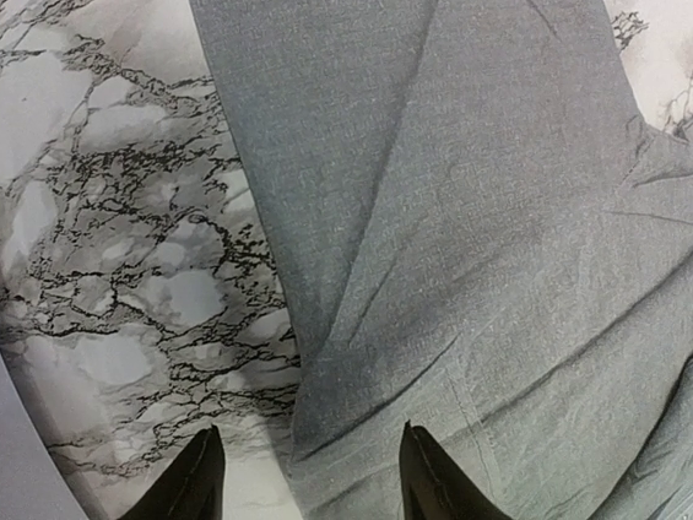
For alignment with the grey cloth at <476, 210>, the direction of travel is right.
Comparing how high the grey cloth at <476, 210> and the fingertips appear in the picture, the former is higher.
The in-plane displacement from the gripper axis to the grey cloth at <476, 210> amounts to 6.4 centimetres right and 3.2 centimetres up.
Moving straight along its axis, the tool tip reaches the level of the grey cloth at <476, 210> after 8.0 centimetres.
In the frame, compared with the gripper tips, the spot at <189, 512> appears lower.
